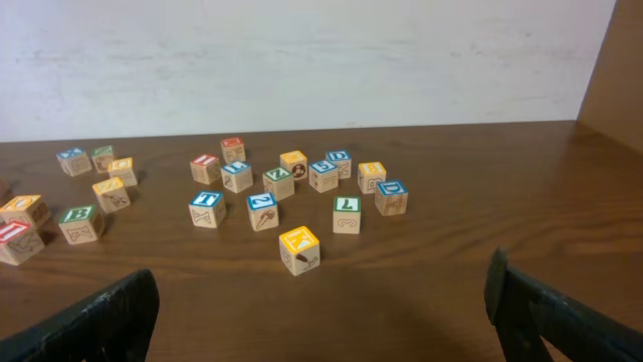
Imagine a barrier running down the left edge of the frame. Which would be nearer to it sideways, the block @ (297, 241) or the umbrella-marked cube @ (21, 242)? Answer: the umbrella-marked cube
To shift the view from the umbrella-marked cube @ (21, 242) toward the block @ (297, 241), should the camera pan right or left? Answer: right
